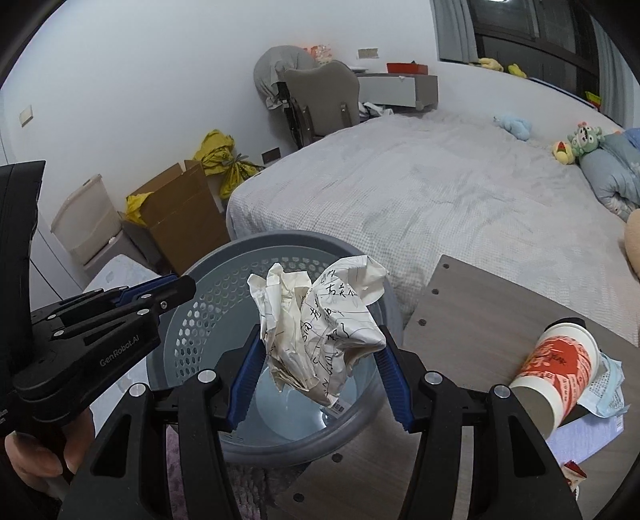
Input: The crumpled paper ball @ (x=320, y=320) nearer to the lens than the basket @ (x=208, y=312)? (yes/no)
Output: Yes.
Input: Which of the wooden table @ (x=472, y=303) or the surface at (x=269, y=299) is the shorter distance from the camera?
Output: surface at (x=269, y=299)
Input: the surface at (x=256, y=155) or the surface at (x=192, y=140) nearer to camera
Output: surface at (x=192, y=140)
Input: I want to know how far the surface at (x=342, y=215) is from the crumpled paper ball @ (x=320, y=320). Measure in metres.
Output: 0.454
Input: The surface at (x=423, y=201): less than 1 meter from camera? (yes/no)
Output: Yes.
